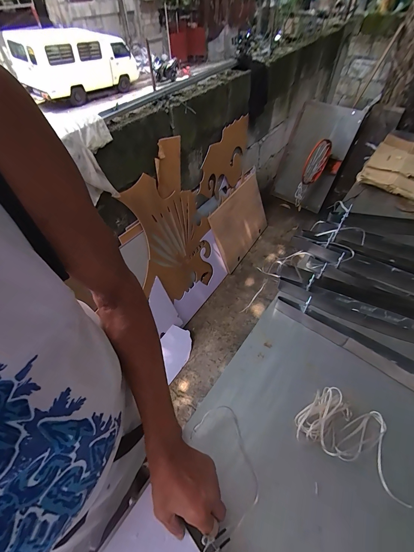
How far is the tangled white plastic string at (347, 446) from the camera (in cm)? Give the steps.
Endpoints: (296, 431), (412, 506)
Real span ≈ 23.8 cm
Span in pixels = √((412 - 296)² + (506 - 431)²) = 138 px
Focal length ≈ 260 px
Depth = focal length × real span / span in pixels = 260 × 23.8 / 138 = 44.8 cm
